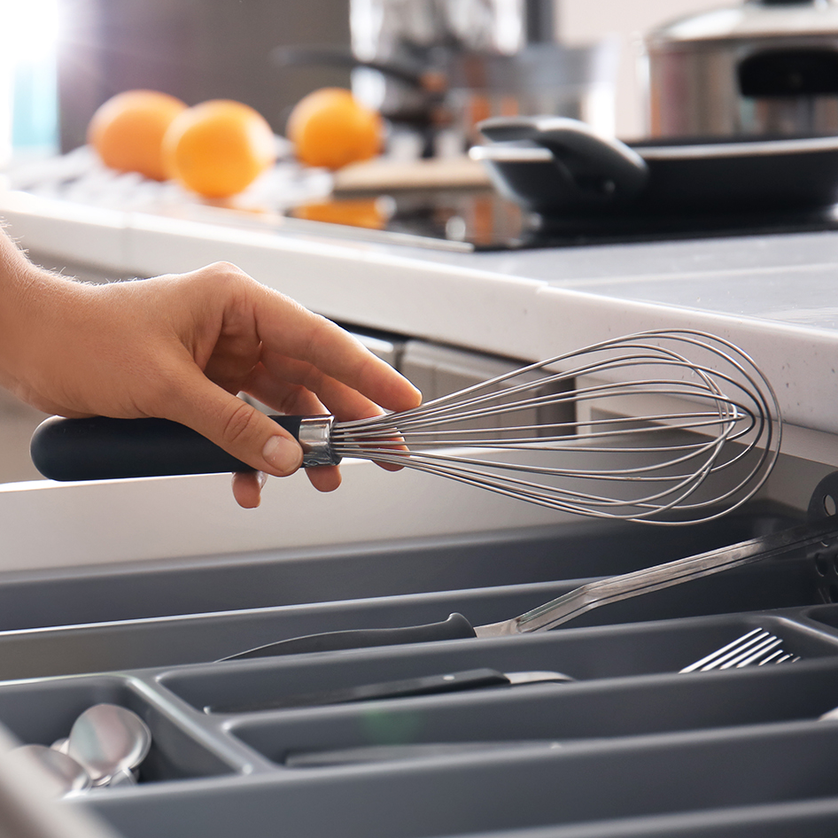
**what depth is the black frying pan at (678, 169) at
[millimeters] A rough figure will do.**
1311 millimeters

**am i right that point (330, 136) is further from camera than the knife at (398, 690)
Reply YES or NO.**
YES

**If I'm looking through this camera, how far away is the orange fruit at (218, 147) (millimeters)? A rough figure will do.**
1912 millimeters

